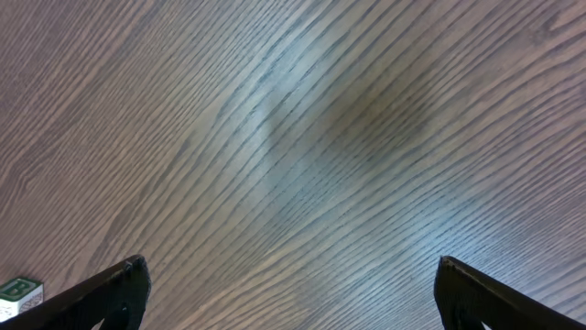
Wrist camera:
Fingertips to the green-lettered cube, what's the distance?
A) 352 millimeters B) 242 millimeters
A
